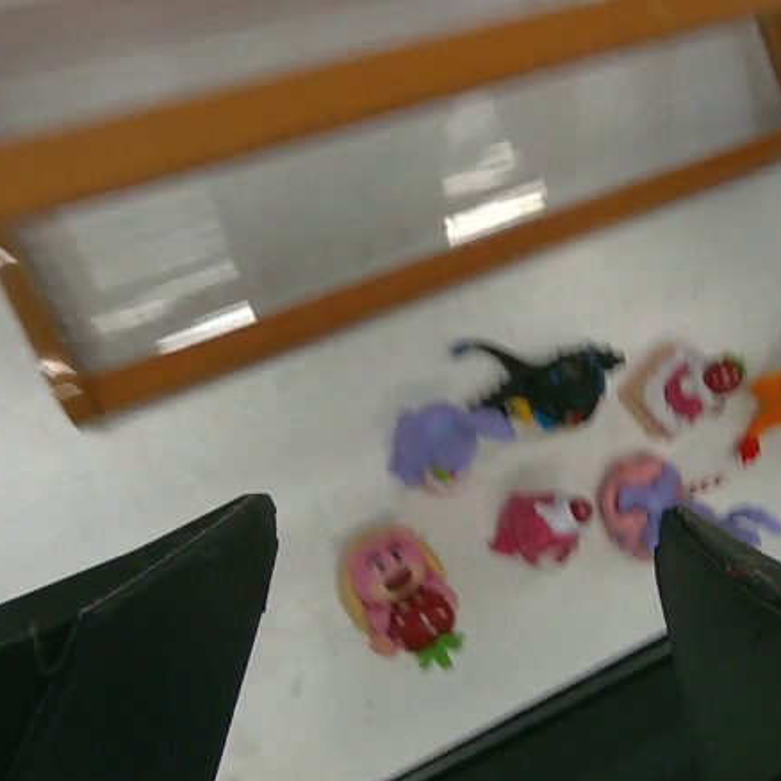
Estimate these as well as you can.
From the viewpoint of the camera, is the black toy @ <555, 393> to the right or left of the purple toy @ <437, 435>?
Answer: right
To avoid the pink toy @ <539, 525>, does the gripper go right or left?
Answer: left
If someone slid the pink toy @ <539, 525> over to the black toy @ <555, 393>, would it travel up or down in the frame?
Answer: up
